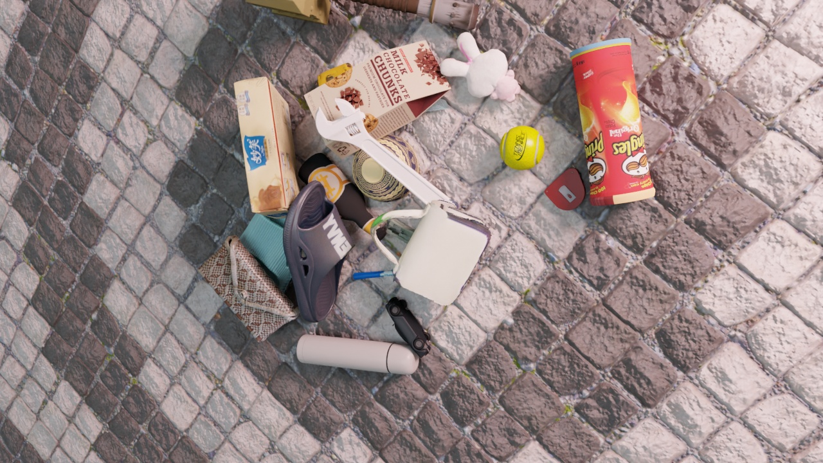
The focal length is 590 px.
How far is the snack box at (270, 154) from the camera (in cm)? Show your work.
Edge pixels: (258, 77), (277, 214)
Actual size ≈ 22.7 cm
Size in pixels = √((277 − 258)² + (214 − 77)²) = 138 px
Distance = focal length × actual size / size in pixels = 590 × 22.7 / 138 = 97.1 cm
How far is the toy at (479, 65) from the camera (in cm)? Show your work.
Edge pixels: (457, 44), (521, 89)
Actual size ≈ 11.7 cm
Size in pixels = √((521 − 457)² + (89 − 44)²) = 78 px
Distance = focal length × actual size / size in pixels = 590 × 11.7 / 78 = 88.5 cm
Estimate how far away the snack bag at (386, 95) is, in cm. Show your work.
Edge pixels: (312, 114), (435, 55)
Actual size ≈ 21.4 cm
Size in pixels = √((435 − 312)² + (114 − 55)²) = 136 px
Distance = focal length × actual size / size in pixels = 590 × 21.4 / 136 = 92.8 cm
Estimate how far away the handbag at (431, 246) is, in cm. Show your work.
Edge pixels: (375, 219), (471, 273)
Actual size ≈ 17.4 cm
Size in pixels = √((471 − 375)² + (273 − 219)²) = 110 px
Distance = focal length × actual size / size in pixels = 590 × 17.4 / 110 = 93.3 cm
